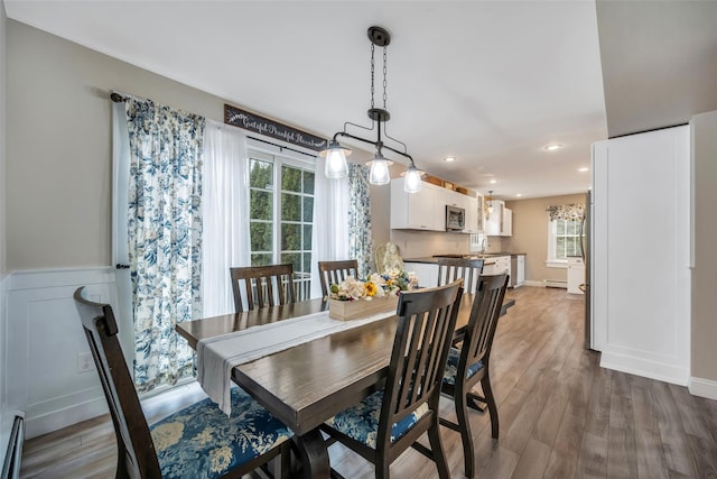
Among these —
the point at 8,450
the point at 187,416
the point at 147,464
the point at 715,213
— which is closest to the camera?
the point at 147,464

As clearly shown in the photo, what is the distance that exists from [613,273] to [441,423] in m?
2.54

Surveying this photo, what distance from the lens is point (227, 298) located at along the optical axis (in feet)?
8.45

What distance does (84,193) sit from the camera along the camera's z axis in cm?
195

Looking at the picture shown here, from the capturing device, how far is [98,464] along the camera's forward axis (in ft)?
5.16

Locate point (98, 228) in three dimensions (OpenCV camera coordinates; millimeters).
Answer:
(-1808, -78, 2006)

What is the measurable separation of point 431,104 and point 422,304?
2.27m

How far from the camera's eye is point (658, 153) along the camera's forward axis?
8.73ft

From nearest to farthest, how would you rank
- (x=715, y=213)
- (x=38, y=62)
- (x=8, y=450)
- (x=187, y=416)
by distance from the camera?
1. (x=187, y=416)
2. (x=8, y=450)
3. (x=38, y=62)
4. (x=715, y=213)

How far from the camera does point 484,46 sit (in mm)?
1872

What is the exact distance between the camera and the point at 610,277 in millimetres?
2904

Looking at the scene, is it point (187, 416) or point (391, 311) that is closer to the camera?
point (187, 416)

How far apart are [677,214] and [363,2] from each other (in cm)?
317

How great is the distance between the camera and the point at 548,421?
1976 mm

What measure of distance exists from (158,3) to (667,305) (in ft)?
14.7

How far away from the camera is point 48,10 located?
1.65 meters

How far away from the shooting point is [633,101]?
2.27m

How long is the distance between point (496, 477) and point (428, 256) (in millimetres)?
4013

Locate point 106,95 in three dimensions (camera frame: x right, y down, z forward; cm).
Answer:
(-176, -101, 203)

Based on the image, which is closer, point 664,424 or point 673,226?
point 664,424

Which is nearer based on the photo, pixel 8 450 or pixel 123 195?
pixel 8 450

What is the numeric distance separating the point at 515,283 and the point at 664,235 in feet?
17.2

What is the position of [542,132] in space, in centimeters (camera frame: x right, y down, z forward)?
(211, -122, 331)
